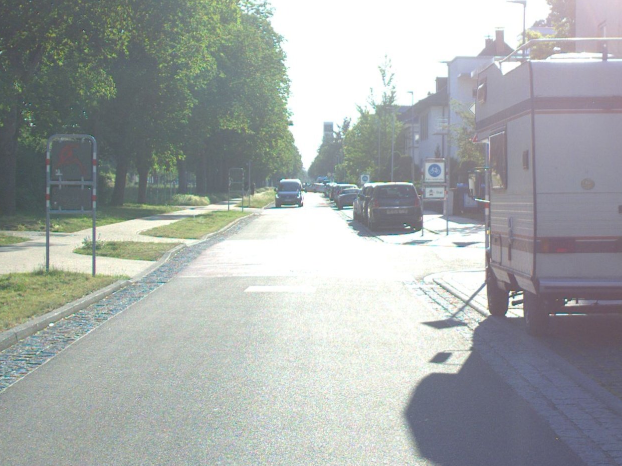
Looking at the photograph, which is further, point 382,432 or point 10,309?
point 10,309

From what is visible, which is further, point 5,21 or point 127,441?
point 5,21

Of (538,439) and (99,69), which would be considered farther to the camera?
(99,69)

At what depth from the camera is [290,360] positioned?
14.5m

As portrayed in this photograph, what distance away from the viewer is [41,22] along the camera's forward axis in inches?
1862

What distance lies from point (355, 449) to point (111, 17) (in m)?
37.7

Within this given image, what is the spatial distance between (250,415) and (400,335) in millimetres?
6231

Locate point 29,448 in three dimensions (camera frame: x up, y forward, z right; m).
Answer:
(-1.25, 10.00, -1.64)

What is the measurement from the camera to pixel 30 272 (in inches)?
1066

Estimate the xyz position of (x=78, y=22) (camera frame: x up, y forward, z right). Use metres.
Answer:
(5.68, 46.48, -6.31)

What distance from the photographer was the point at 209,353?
15.2m

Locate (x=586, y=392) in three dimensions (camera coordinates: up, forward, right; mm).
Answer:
(-1204, 12900, 2082)

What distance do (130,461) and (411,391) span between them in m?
3.52

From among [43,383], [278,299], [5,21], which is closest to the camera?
[43,383]

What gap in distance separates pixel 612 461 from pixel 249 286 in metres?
15.6

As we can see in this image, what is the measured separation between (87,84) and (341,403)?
43.6 m

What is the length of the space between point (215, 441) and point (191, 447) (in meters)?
0.24

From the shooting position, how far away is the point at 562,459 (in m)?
9.75

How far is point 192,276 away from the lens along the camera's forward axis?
1104 inches

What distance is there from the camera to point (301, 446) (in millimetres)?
9851

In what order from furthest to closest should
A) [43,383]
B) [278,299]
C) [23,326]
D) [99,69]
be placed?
[99,69] > [278,299] > [23,326] > [43,383]

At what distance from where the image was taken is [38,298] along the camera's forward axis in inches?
853

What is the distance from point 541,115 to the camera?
15.4 metres
